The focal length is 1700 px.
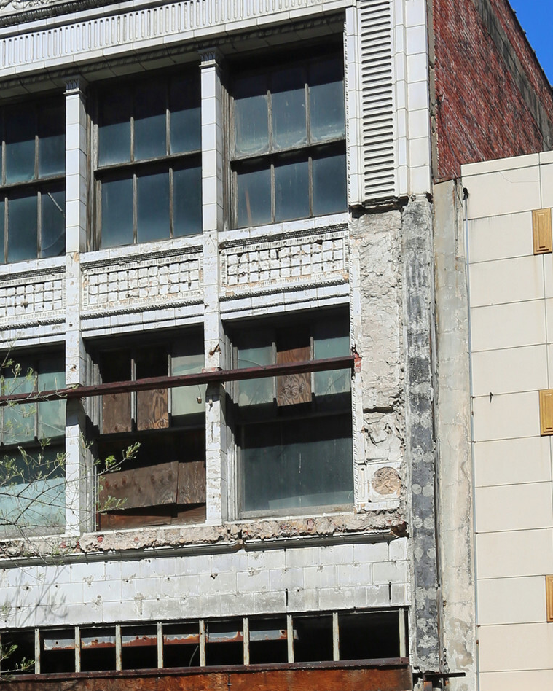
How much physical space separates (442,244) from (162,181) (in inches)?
184

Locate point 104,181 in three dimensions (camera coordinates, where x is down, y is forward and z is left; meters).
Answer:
(-2.47, 25.51, 2.59)

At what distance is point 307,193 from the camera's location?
24087 mm

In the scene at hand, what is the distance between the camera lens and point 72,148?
25.2 meters

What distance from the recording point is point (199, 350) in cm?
2410

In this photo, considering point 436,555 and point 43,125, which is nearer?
point 436,555

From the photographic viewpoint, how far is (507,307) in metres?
22.3

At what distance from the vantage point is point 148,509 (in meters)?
23.9

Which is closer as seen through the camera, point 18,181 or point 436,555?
point 436,555

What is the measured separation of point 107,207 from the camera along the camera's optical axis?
2540cm

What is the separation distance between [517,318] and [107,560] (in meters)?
6.50

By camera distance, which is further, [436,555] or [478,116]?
[478,116]

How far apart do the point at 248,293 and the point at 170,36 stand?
160 inches

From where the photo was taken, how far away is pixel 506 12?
29.3 metres

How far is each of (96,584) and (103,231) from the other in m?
5.37

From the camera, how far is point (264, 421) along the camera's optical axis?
77.3 feet

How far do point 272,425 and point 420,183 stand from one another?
12.7 feet

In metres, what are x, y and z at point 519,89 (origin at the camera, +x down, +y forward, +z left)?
(-4.46, 29.88, -4.22)

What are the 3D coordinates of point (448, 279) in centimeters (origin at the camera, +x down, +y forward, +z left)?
(-87, 2266, -228)

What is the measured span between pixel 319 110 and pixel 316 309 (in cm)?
304

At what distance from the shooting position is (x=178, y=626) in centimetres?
2284
